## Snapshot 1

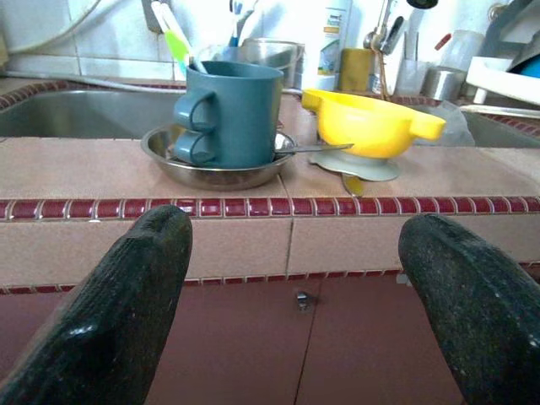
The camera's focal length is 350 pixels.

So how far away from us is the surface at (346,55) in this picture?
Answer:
About 30.1 inches
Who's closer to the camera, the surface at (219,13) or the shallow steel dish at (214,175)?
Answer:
The shallow steel dish at (214,175)
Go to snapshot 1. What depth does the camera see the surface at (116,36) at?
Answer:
About 27.4 inches
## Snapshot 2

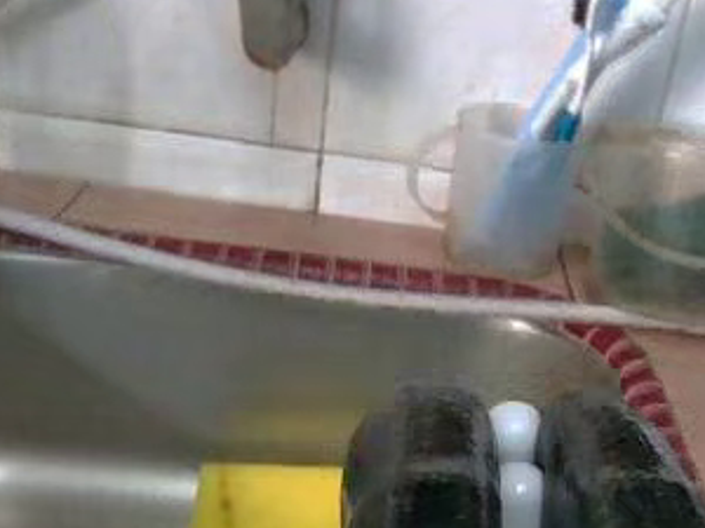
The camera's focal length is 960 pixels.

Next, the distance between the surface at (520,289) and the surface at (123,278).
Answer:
About 8.3 inches
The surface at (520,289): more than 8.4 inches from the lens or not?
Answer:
Yes
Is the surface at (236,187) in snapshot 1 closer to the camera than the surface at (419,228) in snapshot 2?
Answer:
Yes
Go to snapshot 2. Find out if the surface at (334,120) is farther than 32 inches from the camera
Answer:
No
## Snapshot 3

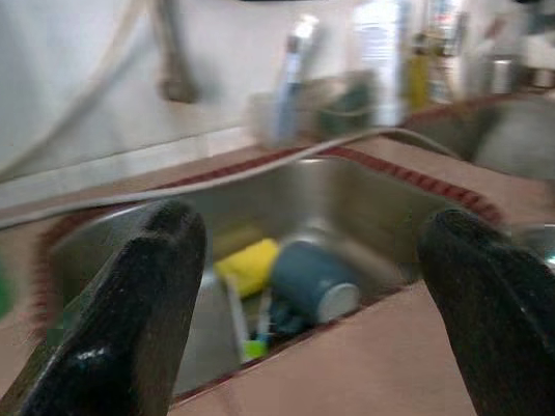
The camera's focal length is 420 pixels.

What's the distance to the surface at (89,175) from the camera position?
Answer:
About 22.3 inches
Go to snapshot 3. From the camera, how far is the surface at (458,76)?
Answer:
About 29.9 inches
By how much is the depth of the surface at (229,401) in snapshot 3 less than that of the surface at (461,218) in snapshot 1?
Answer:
3.2 inches
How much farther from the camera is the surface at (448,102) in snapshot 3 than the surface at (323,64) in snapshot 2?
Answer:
8.8 inches
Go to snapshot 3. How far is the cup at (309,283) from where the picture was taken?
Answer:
About 19.5 inches
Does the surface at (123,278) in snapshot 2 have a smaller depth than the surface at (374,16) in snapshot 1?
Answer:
Yes
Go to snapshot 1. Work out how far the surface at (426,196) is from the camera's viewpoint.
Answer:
About 12.7 inches
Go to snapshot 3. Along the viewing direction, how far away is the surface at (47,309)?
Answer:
About 13.3 inches
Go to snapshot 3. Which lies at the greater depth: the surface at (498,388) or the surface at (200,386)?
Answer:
The surface at (200,386)
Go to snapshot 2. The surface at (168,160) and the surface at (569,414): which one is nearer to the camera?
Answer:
The surface at (569,414)
